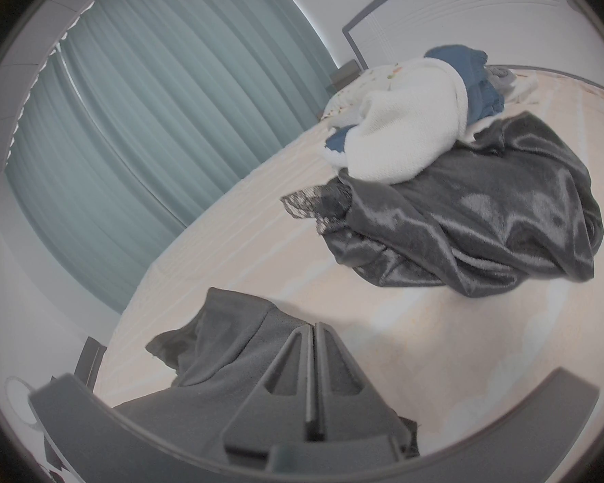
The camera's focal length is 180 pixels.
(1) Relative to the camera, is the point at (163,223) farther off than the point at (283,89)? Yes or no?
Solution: yes
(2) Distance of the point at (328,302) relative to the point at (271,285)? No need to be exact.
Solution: 8 cm
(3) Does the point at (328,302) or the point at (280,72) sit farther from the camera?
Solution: the point at (280,72)
